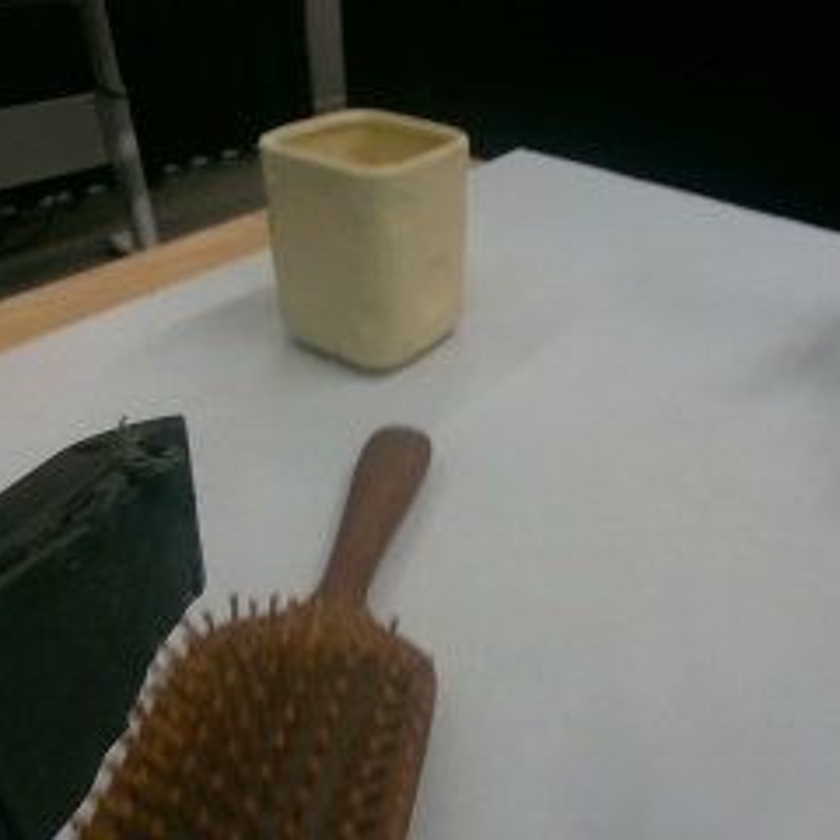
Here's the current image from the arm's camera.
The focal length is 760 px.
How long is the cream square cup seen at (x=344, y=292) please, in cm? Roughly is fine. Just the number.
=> 14
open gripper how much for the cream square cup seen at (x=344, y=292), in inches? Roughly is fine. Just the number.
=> 4
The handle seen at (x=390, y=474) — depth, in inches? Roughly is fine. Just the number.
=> 12
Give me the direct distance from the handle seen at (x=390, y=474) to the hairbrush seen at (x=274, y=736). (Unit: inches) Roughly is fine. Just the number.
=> 5
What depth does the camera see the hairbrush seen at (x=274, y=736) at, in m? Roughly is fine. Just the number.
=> 0.20
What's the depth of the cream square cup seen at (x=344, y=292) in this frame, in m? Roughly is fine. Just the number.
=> 0.37
